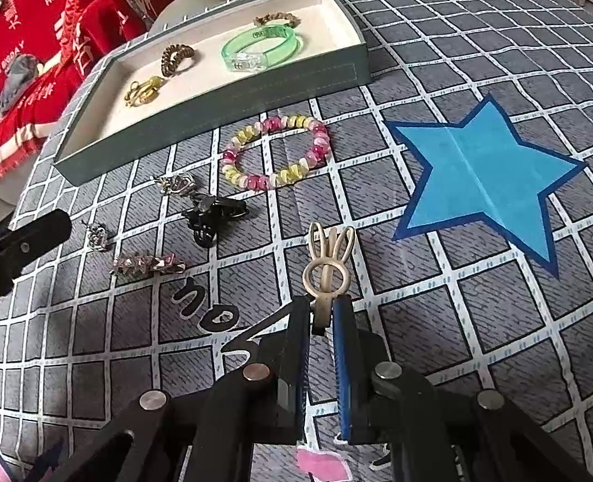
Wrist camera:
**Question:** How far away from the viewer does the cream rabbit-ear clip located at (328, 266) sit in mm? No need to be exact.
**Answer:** 142 millimeters or so.

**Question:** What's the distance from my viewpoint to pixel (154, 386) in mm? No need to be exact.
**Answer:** Around 156 millimeters.

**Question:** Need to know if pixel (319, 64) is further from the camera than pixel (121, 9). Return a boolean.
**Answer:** false

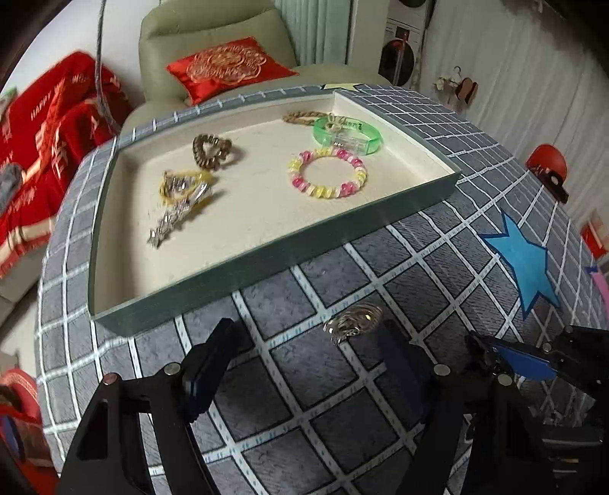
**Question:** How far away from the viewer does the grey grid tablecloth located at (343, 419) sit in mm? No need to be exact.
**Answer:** 97 millimeters or so.

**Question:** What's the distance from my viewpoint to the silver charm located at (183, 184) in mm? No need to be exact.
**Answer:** Around 172 millimeters.

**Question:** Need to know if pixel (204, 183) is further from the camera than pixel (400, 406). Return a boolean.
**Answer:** true

